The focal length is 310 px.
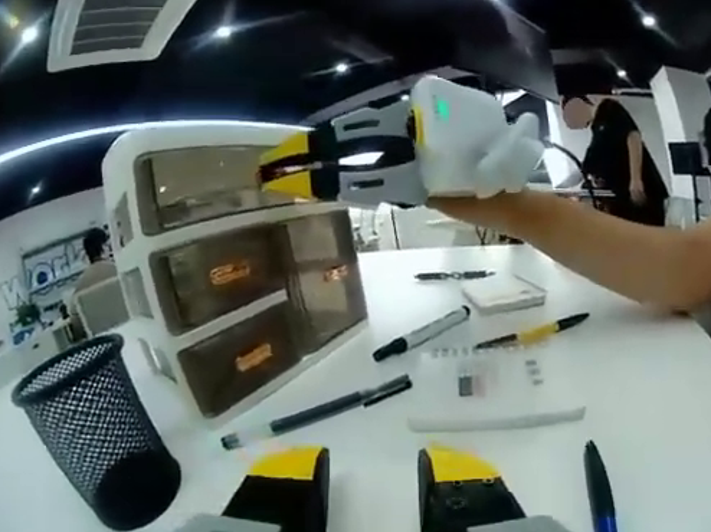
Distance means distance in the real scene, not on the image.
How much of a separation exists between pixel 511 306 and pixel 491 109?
0.810 feet

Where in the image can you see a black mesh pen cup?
(95,429)

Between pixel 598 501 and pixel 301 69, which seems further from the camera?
pixel 301 69

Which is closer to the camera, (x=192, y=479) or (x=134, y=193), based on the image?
(x=192, y=479)

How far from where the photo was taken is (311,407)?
0.685 feet

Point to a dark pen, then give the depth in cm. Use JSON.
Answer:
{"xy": [318, 411], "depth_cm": 19.3}

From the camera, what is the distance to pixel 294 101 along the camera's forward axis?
380.7 cm

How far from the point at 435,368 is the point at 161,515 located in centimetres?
22.3

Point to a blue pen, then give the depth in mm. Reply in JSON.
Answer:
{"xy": [599, 498], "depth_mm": 69}

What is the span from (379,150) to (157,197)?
0.555 ft

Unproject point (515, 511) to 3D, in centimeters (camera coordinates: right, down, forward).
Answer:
(4.3, 6.4, 5.3)

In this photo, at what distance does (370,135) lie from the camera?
0.22 metres

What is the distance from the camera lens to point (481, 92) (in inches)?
5.98

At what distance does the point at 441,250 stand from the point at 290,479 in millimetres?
767

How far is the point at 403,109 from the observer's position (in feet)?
0.70

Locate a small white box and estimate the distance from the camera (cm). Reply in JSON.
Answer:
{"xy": [505, 292], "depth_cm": 35.7}

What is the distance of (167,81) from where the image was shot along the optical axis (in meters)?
2.18

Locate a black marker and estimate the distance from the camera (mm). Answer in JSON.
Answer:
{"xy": [420, 335], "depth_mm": 284}

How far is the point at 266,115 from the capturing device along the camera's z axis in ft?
12.94

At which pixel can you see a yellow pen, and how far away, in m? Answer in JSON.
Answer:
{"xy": [534, 331], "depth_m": 0.242}

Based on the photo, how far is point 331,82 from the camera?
3564mm

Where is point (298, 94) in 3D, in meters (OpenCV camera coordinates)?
(-0.792, -2.357, 3.621)
